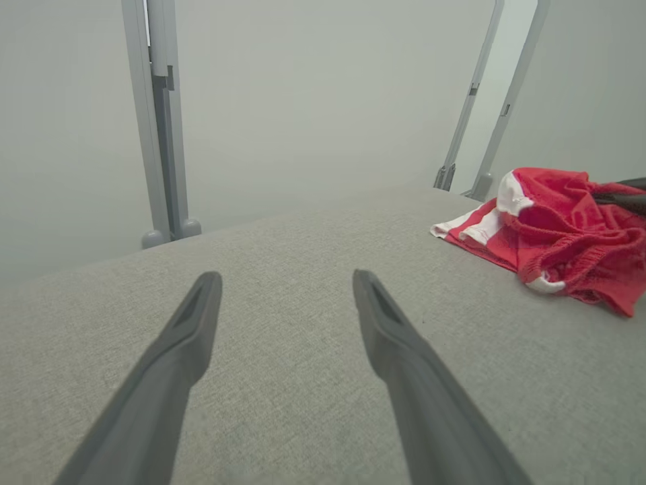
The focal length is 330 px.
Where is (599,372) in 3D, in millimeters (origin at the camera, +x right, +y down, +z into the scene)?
(179, 85, 225)

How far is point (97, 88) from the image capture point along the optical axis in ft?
1.37

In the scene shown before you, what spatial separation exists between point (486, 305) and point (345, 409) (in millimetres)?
156

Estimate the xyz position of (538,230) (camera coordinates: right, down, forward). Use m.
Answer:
(0.209, -0.011, 0.337)

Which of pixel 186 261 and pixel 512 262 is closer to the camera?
pixel 186 261

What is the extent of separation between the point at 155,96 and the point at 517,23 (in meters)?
1.05

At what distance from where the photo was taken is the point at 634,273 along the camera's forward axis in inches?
11.80

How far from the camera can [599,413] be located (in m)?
0.20

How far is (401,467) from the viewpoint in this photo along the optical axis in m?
0.15

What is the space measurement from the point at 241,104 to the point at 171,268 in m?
0.42

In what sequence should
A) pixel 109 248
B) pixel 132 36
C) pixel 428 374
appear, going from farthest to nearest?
1. pixel 109 248
2. pixel 132 36
3. pixel 428 374

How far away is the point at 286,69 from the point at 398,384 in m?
0.66

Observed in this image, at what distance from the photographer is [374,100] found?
819 mm

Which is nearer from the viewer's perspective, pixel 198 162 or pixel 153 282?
pixel 153 282

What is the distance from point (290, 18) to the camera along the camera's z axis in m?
0.57

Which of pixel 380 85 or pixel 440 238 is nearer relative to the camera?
pixel 440 238

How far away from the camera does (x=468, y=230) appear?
357 mm

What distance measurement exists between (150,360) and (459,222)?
39.2 centimetres

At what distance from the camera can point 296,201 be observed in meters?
0.80

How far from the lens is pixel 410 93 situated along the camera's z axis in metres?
0.90

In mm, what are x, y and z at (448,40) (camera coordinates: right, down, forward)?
(342, -548, 905)

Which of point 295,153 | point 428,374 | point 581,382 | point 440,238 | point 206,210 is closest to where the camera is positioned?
point 428,374

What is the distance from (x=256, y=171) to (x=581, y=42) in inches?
35.69
